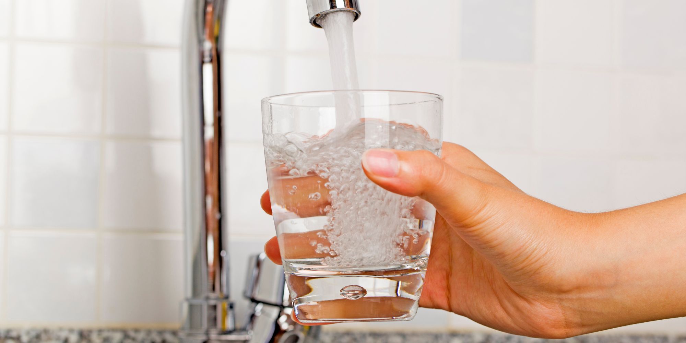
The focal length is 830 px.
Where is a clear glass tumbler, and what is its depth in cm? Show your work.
Pixel: (344, 205)
Edges: (340, 90), (356, 321)
Span in pixels = √((356 - 340)² + (321 - 90)²) = 232 px
Real span ≈ 10.2 cm
Depth = focal length × real span / span in pixels = 830 × 10.2 / 232 = 36.5 cm
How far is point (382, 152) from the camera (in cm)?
34.8
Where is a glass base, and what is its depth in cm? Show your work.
Pixel: (356, 296)
Edges: (291, 297), (419, 295)
Span in pixels = √((419 - 291)² + (297 - 295)²) = 128 px
Real span ≈ 5.7 cm
Depth = focal length × real span / span in pixels = 830 × 5.7 / 128 = 37.0 cm
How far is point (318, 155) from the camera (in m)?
0.359
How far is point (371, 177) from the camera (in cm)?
34.6
